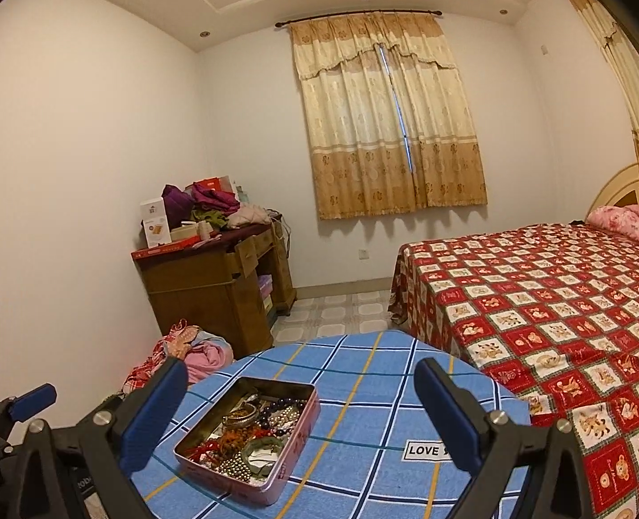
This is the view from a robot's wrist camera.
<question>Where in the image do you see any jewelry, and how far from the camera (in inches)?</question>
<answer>[248, 436], 13 inches</answer>
